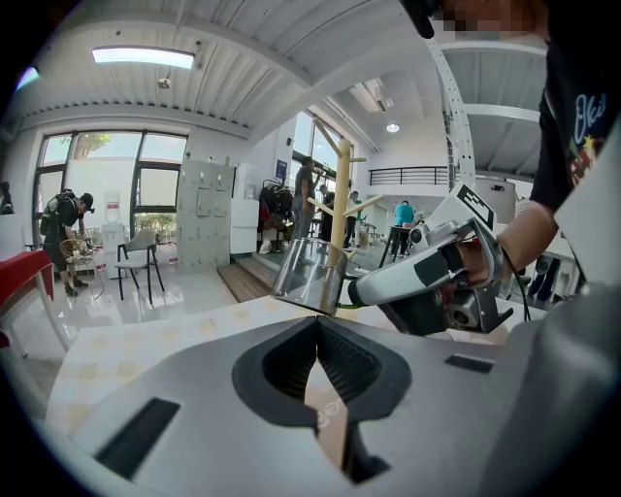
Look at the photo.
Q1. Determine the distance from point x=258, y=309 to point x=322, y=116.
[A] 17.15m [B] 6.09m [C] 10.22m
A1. B

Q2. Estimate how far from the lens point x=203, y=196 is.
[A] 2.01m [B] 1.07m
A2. A

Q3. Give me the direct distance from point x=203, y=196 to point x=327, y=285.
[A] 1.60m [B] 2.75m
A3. B

